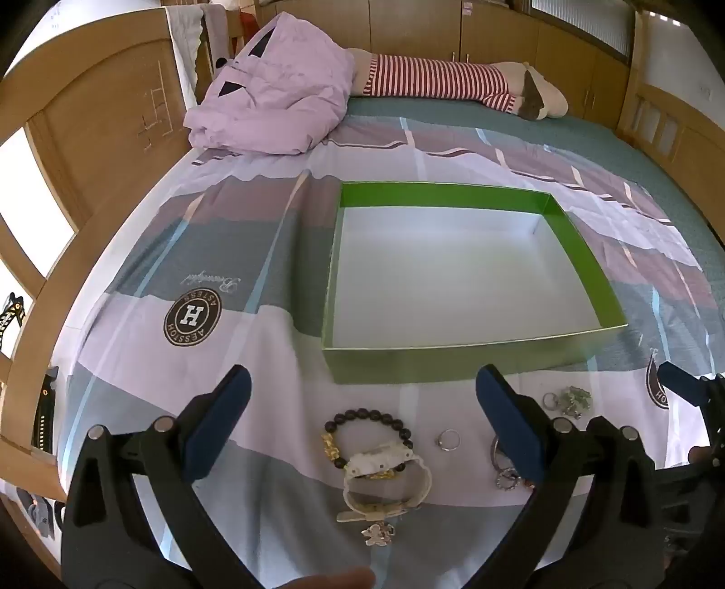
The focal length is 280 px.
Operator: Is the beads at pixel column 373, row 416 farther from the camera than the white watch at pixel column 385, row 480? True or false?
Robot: True
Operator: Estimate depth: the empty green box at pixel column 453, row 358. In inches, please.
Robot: 7.5
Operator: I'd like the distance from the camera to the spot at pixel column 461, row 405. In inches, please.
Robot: 8.6
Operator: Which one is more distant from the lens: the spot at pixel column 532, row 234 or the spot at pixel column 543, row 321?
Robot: spot at pixel column 532, row 234
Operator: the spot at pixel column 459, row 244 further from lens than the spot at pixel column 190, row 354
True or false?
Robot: True
